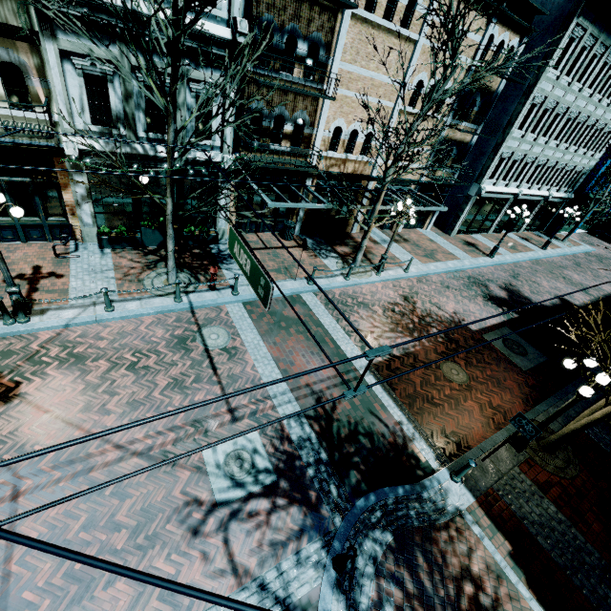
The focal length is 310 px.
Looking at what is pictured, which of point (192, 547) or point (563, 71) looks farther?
point (563, 71)

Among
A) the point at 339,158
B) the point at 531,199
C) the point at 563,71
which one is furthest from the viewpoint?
the point at 531,199

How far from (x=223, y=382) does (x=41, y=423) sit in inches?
156

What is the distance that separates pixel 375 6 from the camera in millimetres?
11711

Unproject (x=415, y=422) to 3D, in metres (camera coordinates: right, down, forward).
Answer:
(3.23, 3.43, 8.96)

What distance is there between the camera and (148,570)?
5277 mm

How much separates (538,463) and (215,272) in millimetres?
11497

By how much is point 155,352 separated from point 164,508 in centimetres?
412

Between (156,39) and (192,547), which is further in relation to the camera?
(156,39)

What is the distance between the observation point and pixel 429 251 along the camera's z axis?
19172mm

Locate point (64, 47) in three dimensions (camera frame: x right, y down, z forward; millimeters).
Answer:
(-6652, -7126, 8430)

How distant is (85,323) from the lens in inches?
351

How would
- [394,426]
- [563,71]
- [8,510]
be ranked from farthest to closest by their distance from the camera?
[563,71], [394,426], [8,510]

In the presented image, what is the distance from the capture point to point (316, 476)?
712cm

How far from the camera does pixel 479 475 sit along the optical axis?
7953 millimetres

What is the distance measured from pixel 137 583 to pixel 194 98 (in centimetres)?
1315

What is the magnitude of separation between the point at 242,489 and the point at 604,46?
95.0ft

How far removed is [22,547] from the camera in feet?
16.9

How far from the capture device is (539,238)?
2781cm

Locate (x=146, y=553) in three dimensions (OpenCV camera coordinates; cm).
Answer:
(-283, 441, 544)

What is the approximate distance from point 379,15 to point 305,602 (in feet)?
59.1

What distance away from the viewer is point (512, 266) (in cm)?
2081

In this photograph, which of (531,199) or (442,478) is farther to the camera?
(531,199)
